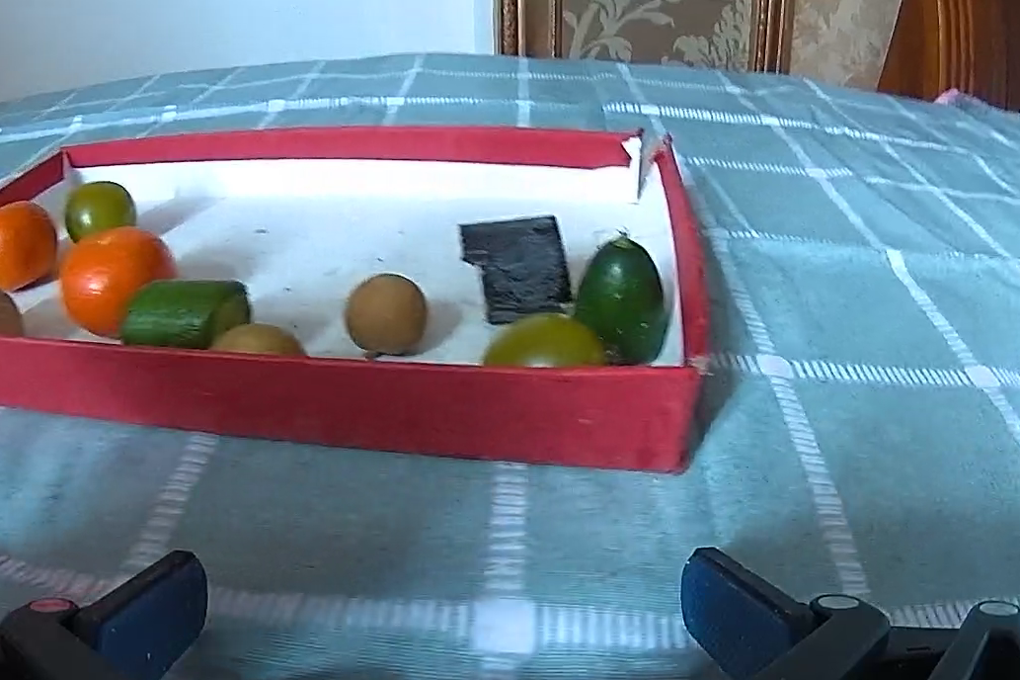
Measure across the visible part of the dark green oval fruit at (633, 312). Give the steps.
Real size ~ 3.6 cm
Endpoints: (591, 262), (663, 348)
Size in pixels = sqrt((663 - 591)**2 + (348 - 262)**2) = 112 px
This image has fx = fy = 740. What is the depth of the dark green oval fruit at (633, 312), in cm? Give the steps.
Distance = focal length * real size / size in pixels = 740 * 3.6 / 112 = 23.8 cm
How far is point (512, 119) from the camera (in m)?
0.47
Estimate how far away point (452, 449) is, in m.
0.20
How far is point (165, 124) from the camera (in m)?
0.51
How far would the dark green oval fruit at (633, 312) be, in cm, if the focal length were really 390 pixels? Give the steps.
Distance = focal length * real size / size in pixels = 390 * 3.6 / 112 = 12.5 cm
